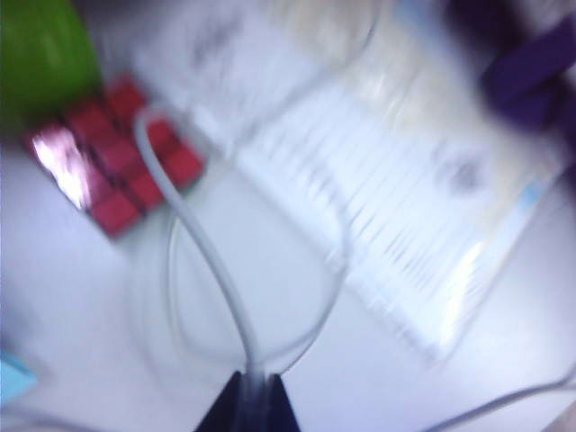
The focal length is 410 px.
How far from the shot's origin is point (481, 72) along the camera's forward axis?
0.344m

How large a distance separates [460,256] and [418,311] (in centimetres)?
5.7

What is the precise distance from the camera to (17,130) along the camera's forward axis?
0.744 ft

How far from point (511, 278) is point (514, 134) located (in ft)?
0.404

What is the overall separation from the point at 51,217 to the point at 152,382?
10.9 centimetres

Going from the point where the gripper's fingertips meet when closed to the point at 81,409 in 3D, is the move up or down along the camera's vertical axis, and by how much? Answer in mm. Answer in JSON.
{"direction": "down", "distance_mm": 66}

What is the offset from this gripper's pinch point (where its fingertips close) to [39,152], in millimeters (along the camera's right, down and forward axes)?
(-101, -66, 82)

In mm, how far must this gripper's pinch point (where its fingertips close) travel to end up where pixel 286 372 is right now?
181

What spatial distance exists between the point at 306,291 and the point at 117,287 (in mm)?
117

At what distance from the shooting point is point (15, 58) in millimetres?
170

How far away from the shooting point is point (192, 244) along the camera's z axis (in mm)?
253

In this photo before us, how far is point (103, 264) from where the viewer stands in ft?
0.769

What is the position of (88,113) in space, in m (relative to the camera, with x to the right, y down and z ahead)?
(-0.094, -0.047, 0.187)

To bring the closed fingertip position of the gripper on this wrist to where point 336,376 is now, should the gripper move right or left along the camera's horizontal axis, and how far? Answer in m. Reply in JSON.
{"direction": "right", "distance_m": 0.036}

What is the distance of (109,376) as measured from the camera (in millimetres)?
228

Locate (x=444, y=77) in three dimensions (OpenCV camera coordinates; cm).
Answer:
(12.0, -11.3, 33.3)

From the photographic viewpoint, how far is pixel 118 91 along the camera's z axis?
19.4 centimetres

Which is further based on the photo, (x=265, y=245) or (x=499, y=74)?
(x=499, y=74)

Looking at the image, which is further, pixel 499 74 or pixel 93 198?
pixel 499 74

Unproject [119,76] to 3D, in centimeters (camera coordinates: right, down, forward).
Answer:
(-10.6, -8.5, 24.8)

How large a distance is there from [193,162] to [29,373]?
126mm

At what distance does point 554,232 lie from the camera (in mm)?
365

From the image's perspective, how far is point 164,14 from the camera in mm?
258

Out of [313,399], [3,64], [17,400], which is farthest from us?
[313,399]

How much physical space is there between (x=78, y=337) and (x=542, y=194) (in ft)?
1.222

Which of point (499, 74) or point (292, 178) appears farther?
point (499, 74)

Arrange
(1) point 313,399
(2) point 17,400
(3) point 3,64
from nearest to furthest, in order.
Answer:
(3) point 3,64
(2) point 17,400
(1) point 313,399
